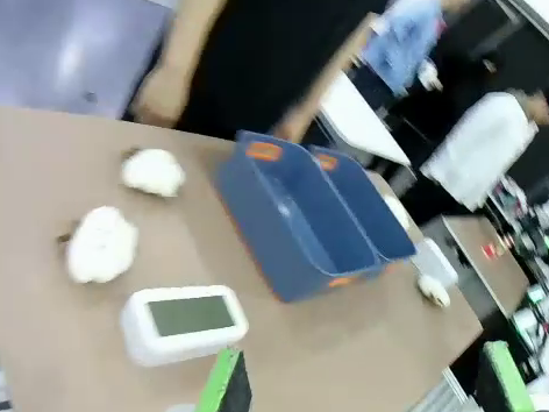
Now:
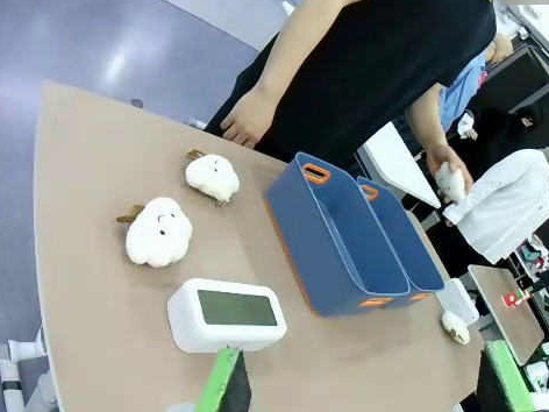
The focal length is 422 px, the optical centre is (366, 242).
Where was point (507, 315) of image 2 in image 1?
[489, 266]
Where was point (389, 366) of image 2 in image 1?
[365, 343]
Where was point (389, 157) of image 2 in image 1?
[348, 118]
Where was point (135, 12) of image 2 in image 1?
[79, 4]
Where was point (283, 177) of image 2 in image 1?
[231, 161]
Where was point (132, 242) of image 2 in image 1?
[72, 263]
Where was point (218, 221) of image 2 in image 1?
[164, 219]
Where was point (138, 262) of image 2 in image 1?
[82, 282]
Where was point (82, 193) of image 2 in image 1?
[17, 218]
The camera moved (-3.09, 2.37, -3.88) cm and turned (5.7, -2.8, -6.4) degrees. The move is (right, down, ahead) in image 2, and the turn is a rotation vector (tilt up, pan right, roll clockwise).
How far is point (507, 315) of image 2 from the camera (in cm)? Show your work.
In image 1: (489, 266)
Lens distortion: too large to triangulate
Estimated depth ≈ 241.5 cm
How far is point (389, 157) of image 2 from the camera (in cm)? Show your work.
In image 1: (348, 118)
Lens distortion: small
With the camera's turn undone = (348, 118) rotated by (-5.7, 2.8, 6.4) degrees = (380, 162)
Parallax in x = 380 − 389 = -9 px, too small to triangulate
Estimated depth ≈ 179.3 cm
